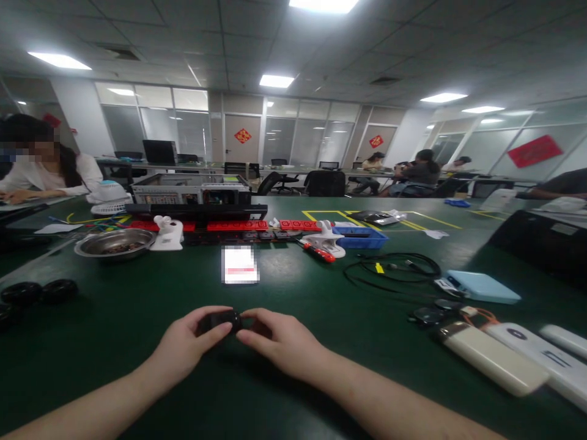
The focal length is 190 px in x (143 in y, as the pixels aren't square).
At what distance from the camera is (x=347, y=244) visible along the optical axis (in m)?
0.617

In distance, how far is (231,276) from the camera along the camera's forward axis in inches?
15.48

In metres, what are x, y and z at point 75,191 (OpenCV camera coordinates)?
(-1.176, -0.212, 0.846)

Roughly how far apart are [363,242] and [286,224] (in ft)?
0.793

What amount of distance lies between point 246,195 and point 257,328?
53.5 cm

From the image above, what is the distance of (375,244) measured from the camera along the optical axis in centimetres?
63.7

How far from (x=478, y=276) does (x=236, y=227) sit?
62.3 cm

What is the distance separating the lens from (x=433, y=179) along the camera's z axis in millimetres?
3766

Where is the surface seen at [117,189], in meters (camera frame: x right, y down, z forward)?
(-0.714, -0.168, 0.669)

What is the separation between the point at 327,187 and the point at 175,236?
1.694 meters

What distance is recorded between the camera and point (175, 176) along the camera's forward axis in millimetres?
937

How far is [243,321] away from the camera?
0.260m

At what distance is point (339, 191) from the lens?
1.986m

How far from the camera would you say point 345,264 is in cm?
52.0

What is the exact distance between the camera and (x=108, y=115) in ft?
12.535

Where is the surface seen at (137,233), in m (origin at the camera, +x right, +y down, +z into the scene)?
(-0.420, 0.047, 0.449)

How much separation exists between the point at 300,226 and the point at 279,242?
10.5 centimetres
